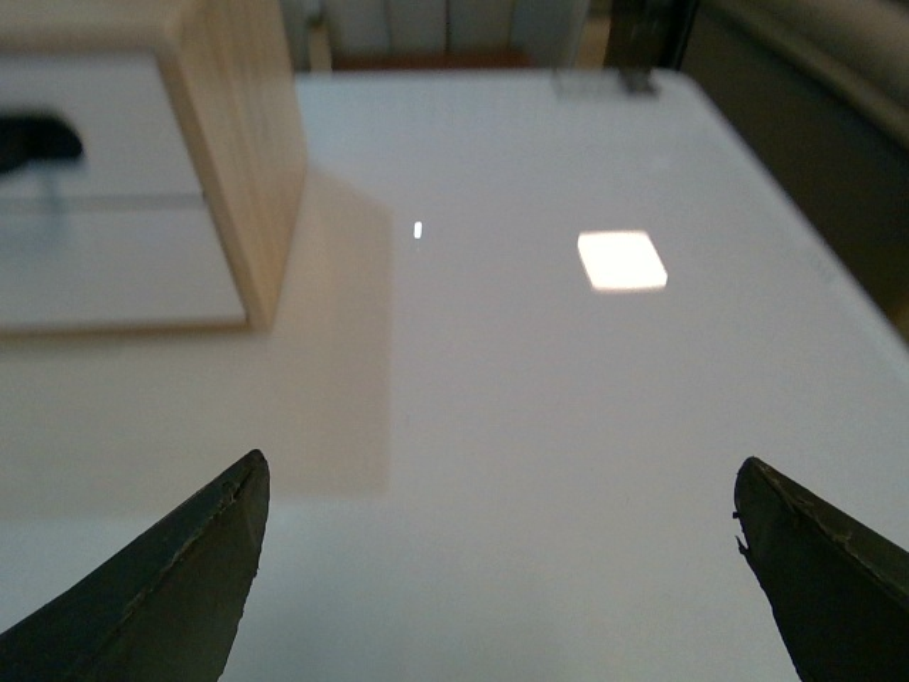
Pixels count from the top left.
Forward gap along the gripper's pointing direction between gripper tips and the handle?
0.23 metres

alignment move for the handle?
0.23 metres to the left / 0.02 metres up

